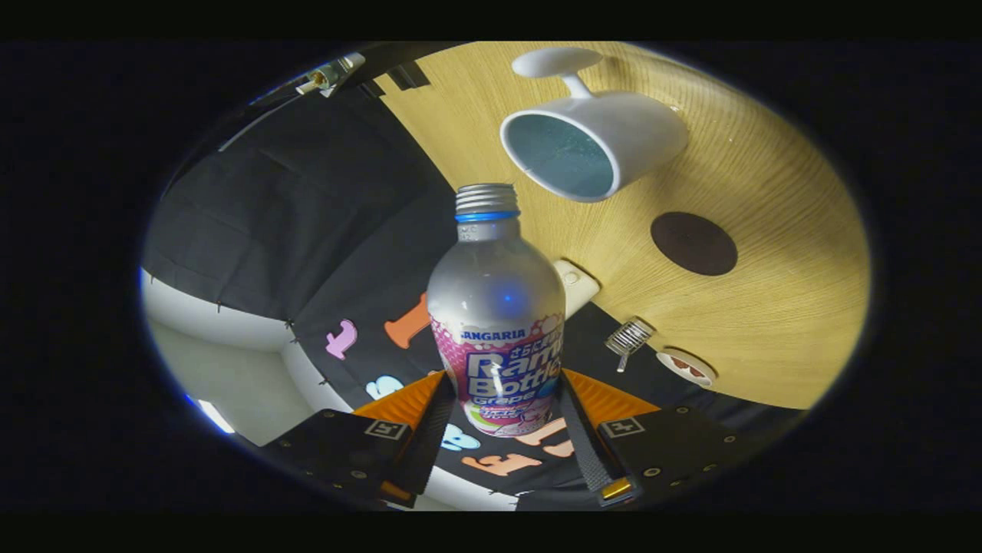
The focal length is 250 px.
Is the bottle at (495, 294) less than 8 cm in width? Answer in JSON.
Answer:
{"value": true}
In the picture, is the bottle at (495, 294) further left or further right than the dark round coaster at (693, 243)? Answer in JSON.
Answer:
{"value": "left"}
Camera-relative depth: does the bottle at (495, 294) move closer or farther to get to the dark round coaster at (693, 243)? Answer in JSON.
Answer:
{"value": "farther"}
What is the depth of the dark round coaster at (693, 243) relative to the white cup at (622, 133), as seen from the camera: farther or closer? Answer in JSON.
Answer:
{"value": "farther"}
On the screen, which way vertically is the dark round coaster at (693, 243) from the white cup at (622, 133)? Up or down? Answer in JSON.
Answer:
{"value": "down"}
